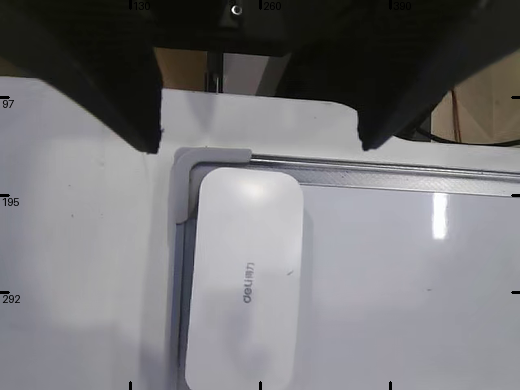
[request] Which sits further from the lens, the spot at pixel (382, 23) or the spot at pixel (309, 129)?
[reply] The spot at pixel (309, 129)
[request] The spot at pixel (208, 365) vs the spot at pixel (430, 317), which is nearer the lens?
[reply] The spot at pixel (208, 365)
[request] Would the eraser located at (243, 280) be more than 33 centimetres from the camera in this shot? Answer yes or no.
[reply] No
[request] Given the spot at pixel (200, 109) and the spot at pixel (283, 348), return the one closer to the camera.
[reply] The spot at pixel (283, 348)
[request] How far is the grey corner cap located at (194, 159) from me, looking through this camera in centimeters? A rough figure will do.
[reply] 24 centimetres
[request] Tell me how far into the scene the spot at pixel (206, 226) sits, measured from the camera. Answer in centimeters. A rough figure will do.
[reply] 22 centimetres
